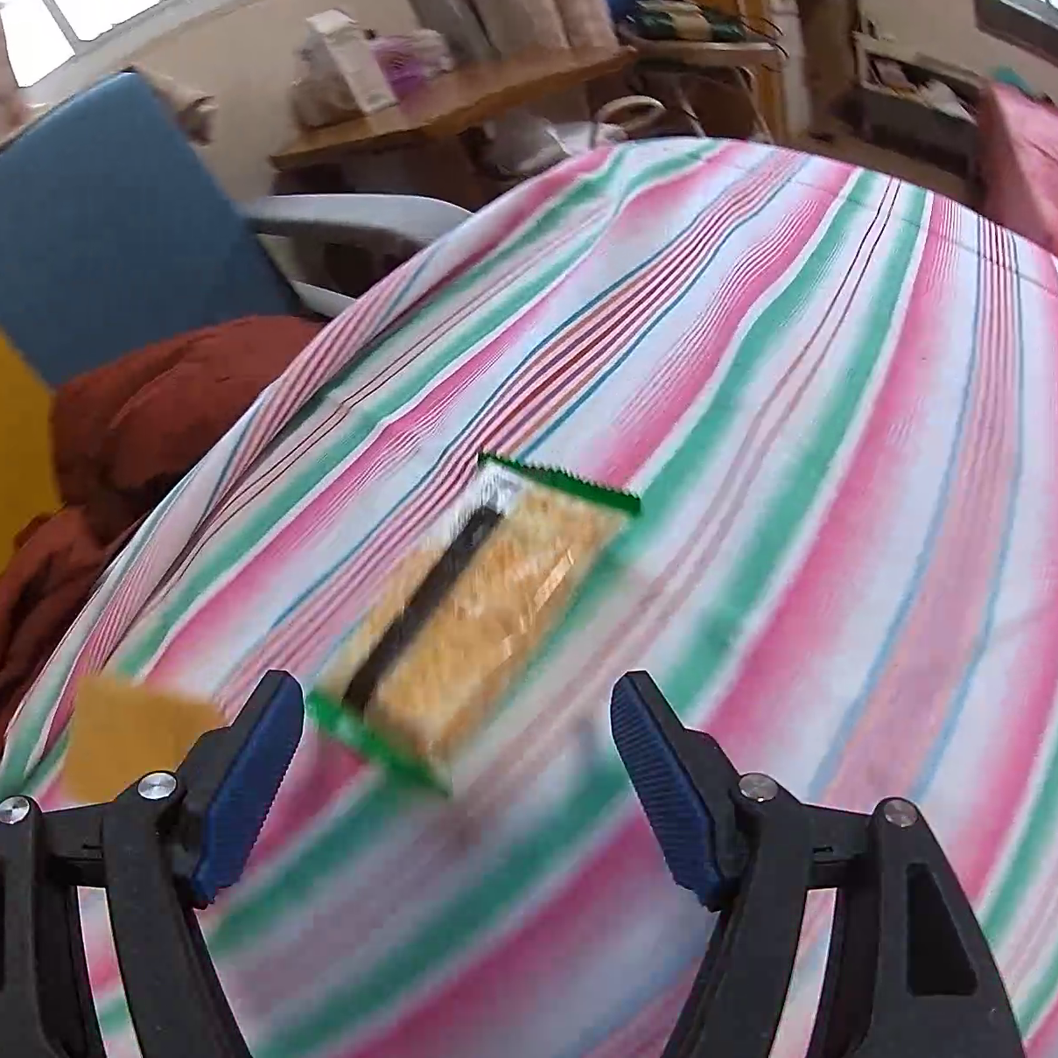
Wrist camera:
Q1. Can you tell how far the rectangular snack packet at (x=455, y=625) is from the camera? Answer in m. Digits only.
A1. 0.157

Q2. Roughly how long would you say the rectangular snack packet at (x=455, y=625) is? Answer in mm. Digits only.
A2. 110

